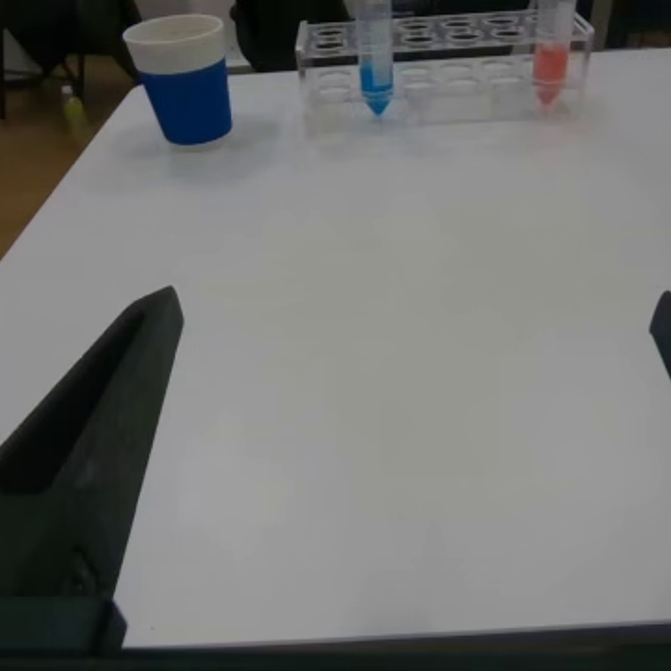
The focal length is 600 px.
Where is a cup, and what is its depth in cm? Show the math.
Location: (176, 43)
Opposite edges: (145, 85), (226, 78)
Size in pixels = √((226 - 145)² + (85 - 78)²) = 81 px
Real size ≈ 6.3 cm
Distance from the camera = focal length × real size / size in pixels = 600 × 6.3 / 81 = 46.7 cm
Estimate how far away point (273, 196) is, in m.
0.443
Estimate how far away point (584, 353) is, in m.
0.310
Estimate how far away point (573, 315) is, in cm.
33.2
